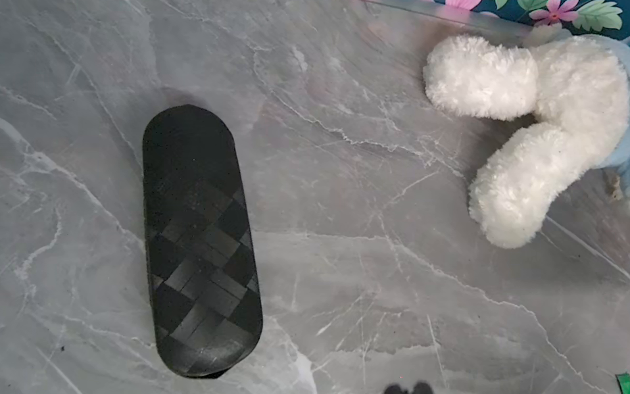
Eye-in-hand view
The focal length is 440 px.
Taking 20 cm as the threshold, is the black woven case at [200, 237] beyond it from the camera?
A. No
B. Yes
B

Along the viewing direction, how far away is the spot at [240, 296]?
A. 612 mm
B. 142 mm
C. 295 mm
C

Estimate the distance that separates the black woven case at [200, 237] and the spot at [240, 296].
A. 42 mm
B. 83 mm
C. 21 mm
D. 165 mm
A

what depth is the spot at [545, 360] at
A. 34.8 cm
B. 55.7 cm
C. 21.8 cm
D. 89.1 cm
A

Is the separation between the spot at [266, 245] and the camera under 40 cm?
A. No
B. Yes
B

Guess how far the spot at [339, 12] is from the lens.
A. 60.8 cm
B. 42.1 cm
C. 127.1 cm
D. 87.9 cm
B

